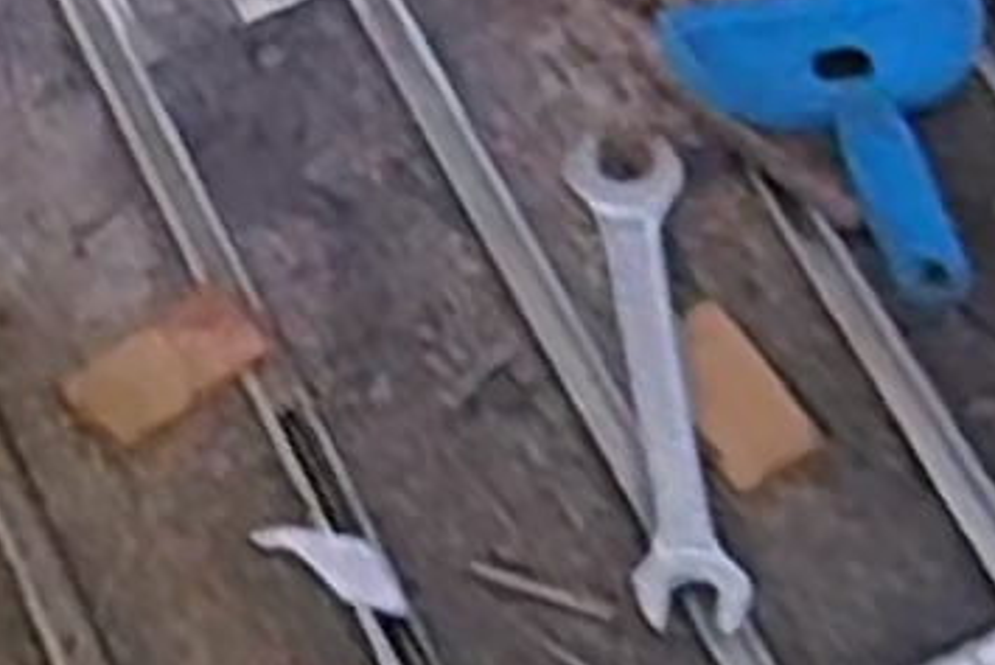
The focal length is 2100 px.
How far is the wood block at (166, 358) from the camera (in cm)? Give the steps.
Edge pixels: (82, 425), (253, 313)
Actual span across the view ≈ 7.3 cm
Span in the image = √((253 − 82)² + (425 − 313)²) = 204 px
Distance from the camera = focal length × actual span ÷ span in the image = 2100 × 7.3 ÷ 204 = 75.1 cm
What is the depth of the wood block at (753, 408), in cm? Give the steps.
Edge pixels: (687, 313), (795, 468)
Actual span across the view ≈ 6.7 cm
Span in the image = √((795 − 687)² + (468 − 313)²) = 189 px
Distance from the camera = focal length × actual span ÷ span in the image = 2100 × 6.7 ÷ 189 = 74.4 cm
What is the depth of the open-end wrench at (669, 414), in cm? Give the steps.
Edge pixels: (590, 137), (669, 622)
Actual span across the view ≈ 17.5 cm
Span in the image = √((669 − 590)² + (622 − 137)²) = 491 px
Distance from the camera = focal length × actual span ÷ span in the image = 2100 × 17.5 ÷ 491 = 74.8 cm
